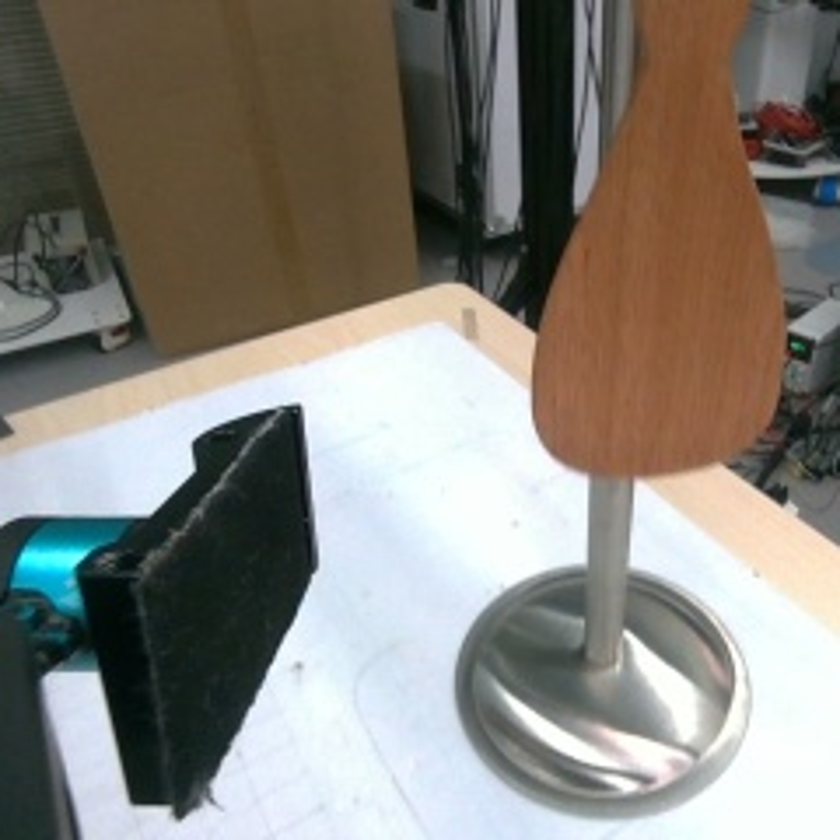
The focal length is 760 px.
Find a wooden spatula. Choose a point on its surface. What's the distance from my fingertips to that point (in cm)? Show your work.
Where the fingertips would meet: pixel (581, 463), depth ≈ 11.2 cm
Wooden spatula: pixel (659, 362), depth ≈ 22.0 cm
Forward = object depth − fingertip depth = 22.0 − 11.2 = 10.8 cm
Right of the fingertips ≈ 3.1 cm
Down from the fingertips ≈ -2.3 cm
Distance = √(forward² + right² + down²) = √(10.8² + 3.1² + (-2.3)²) = 11.5 cm
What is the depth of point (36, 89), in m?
2.154
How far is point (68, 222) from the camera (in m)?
2.158
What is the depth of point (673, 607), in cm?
41.7
